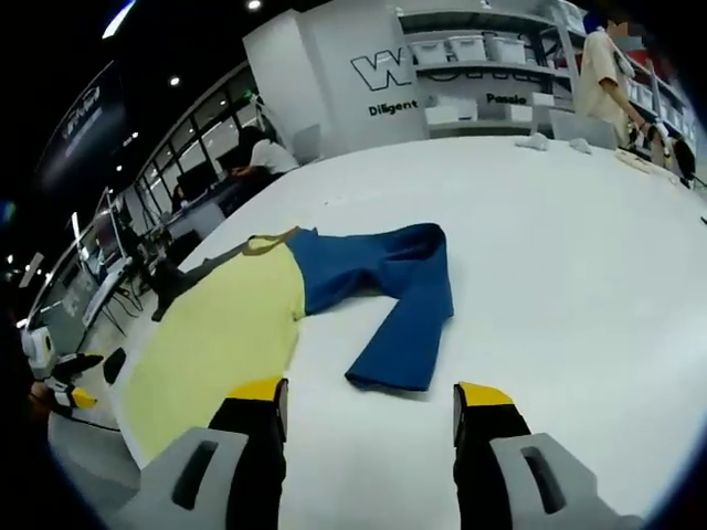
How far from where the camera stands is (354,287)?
249 millimetres

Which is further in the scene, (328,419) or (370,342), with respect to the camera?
(370,342)

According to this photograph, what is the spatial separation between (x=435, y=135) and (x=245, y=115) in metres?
2.784

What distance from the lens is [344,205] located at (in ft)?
1.480

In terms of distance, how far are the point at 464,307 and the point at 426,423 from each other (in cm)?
10.8

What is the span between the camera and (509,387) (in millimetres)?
131

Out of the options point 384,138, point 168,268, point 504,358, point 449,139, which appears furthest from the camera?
point 384,138

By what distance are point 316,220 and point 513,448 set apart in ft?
1.457

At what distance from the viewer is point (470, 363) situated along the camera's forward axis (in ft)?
0.512

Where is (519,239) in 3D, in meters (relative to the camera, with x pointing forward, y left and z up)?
(0.243, -0.190, 0.047)

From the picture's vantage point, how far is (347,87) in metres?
1.901

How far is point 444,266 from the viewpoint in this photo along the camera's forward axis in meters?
0.211

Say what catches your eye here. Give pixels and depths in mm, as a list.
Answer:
- blue sleeve (403, 293): 220 mm

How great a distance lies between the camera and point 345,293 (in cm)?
24.6

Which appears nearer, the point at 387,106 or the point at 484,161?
the point at 484,161

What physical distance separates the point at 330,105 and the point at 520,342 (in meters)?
2.710

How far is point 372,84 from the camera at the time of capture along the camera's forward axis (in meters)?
1.845

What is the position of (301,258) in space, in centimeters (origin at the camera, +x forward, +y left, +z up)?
(32.7, 9.5, 2.6)
